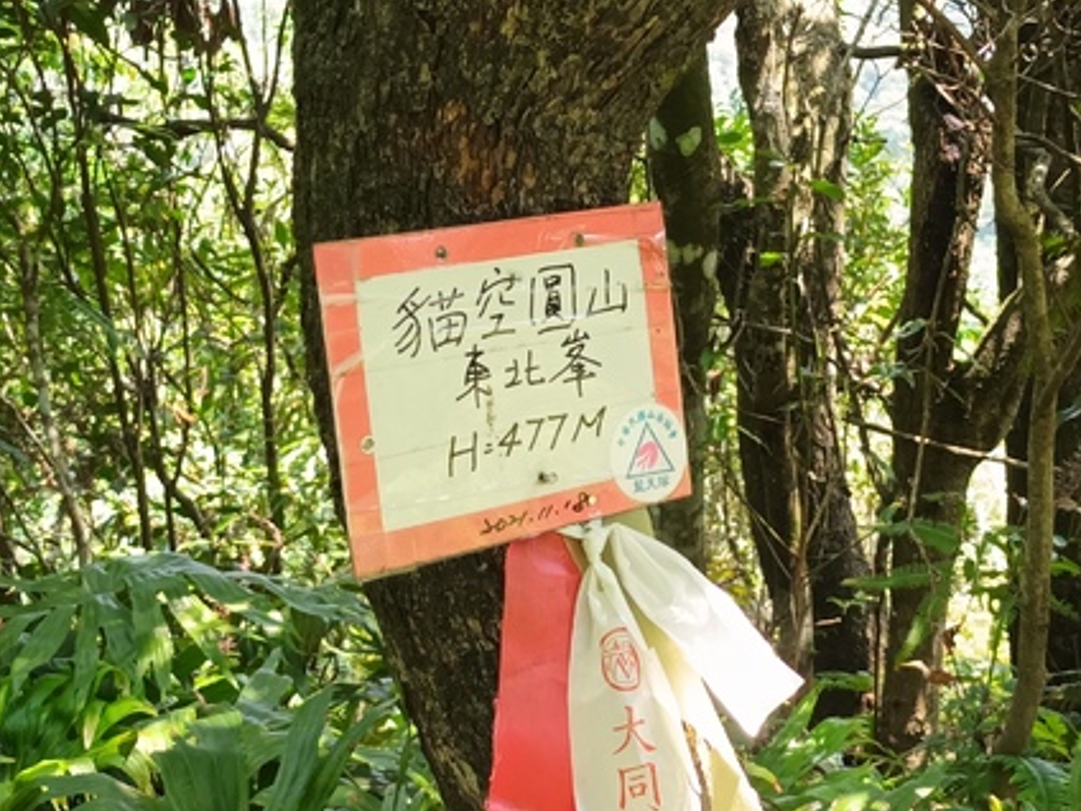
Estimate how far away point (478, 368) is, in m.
1.053
